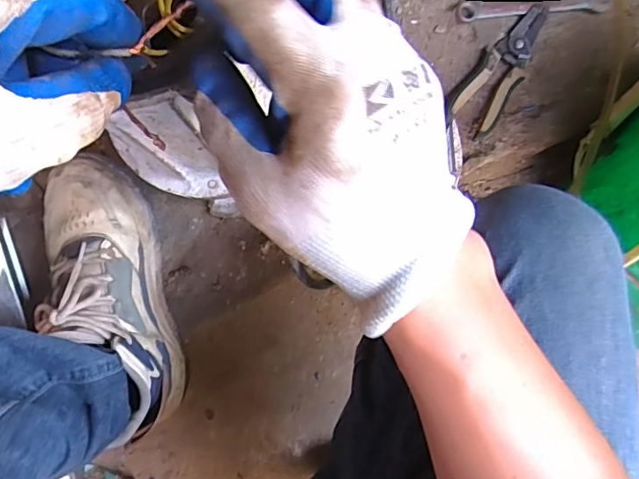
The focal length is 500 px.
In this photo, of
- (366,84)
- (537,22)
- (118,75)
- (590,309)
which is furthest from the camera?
(537,22)

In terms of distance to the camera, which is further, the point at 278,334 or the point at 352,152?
the point at 278,334

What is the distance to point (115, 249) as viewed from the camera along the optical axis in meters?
0.47

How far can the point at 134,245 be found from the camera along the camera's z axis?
49.3 centimetres

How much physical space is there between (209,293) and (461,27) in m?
0.42

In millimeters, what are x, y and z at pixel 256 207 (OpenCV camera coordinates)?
(-23, -12, 186)

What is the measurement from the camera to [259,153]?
182 mm

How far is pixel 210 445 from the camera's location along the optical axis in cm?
61.8

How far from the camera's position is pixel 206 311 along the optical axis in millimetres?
554

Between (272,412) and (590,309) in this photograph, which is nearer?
(590,309)

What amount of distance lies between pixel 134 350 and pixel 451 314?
1.047ft

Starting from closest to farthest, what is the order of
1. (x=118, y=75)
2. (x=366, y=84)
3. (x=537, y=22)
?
(x=366, y=84), (x=118, y=75), (x=537, y=22)

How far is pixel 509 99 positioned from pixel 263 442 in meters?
0.51

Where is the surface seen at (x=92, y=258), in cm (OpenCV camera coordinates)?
(-20.9, 1.8, 45.8)

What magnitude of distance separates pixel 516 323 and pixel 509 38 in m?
0.47

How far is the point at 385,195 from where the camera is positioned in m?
0.18

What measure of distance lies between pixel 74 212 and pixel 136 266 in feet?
0.25

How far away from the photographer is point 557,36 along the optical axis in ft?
1.94

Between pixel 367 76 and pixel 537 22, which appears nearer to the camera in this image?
pixel 367 76

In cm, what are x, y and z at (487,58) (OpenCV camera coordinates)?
(18.9, -20.3, 57.4)

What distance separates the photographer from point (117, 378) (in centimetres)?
38.4

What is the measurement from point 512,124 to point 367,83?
1.611 feet

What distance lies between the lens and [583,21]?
23.21 inches
